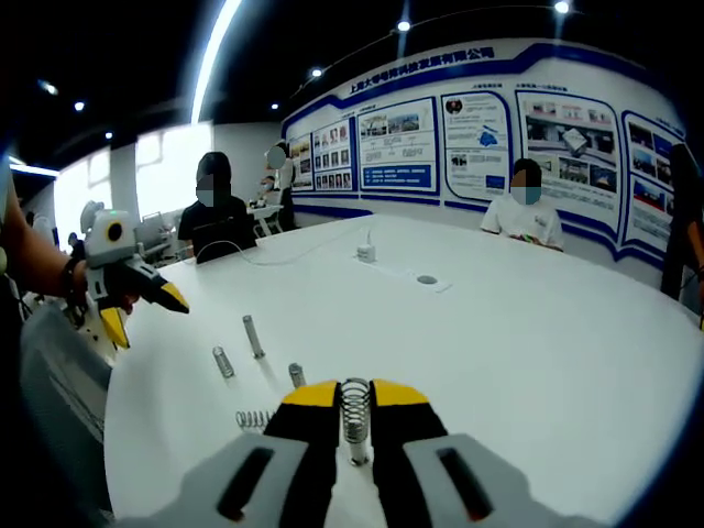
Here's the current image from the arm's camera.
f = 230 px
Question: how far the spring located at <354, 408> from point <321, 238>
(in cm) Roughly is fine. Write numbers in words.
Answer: Seventy-four centimetres.

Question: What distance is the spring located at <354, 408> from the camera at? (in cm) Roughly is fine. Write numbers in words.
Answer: Eleven centimetres.

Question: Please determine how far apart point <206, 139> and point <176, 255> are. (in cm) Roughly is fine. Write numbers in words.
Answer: Two hundred thirty-four centimetres.

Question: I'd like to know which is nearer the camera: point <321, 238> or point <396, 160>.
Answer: Point <321, 238>.

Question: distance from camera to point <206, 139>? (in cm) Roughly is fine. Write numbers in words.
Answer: Three hundred twenty-nine centimetres.

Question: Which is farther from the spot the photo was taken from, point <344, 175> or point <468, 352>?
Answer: Point <344, 175>.

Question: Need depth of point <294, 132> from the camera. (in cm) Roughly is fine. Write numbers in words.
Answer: Three hundred eighty-six centimetres.

